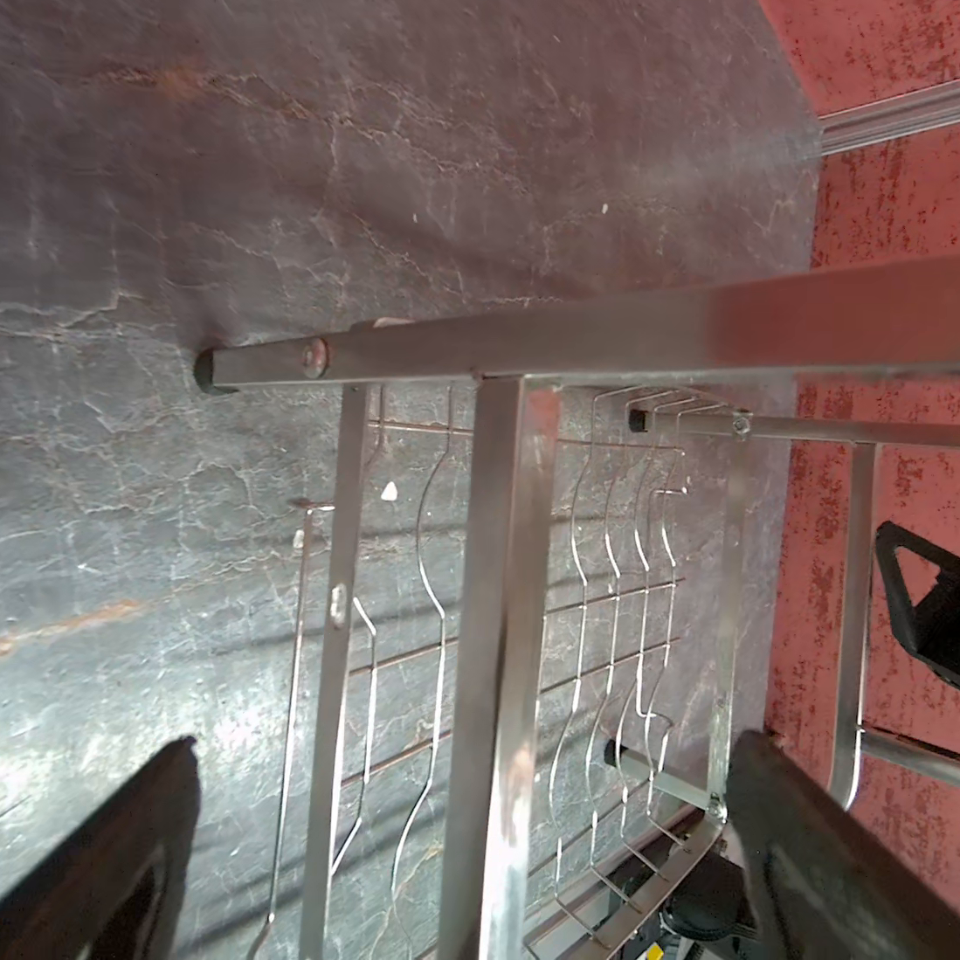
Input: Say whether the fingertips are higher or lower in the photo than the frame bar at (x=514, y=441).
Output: lower
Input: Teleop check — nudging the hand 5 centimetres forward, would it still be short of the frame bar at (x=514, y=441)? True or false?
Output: false
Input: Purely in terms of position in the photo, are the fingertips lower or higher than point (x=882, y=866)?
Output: higher
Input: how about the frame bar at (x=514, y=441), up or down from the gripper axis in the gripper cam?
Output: up
